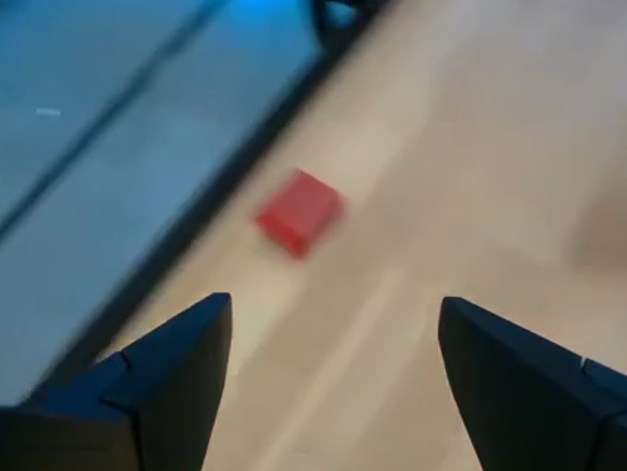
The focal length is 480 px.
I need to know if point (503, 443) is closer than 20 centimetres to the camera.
Yes
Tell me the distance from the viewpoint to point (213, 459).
Roughly 31.5 centimetres from the viewpoint.
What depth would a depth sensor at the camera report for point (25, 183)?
Roughly 166.8 centimetres from the viewpoint.
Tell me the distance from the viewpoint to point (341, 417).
31.3 centimetres or so.
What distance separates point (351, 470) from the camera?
I'd say 29.7 centimetres.
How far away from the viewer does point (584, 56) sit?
It's roughly 40.8 centimetres from the lens.
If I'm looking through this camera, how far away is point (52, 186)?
163.3 centimetres.
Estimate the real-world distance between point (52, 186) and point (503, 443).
Approximately 183.4 centimetres.
